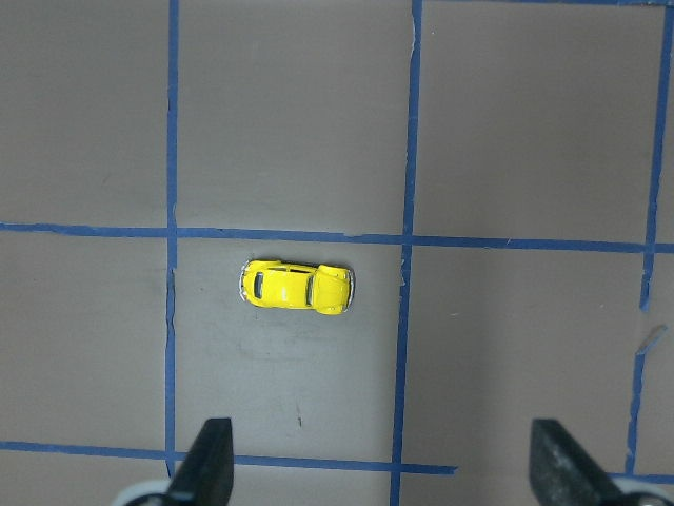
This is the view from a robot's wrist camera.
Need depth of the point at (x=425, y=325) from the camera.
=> 19.7 in
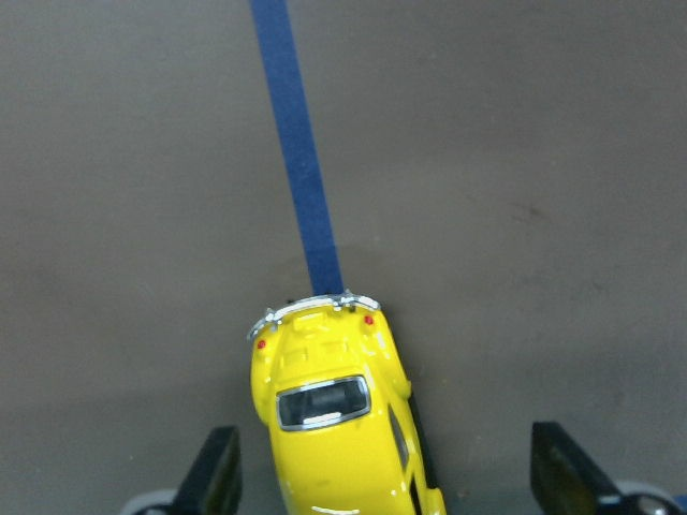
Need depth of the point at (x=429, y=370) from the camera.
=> 6.5 in
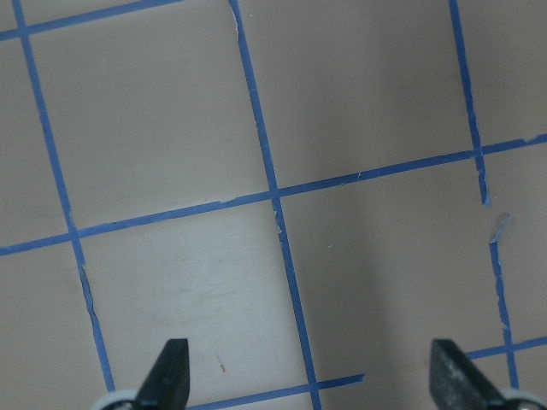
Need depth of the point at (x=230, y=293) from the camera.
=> 18.5 in
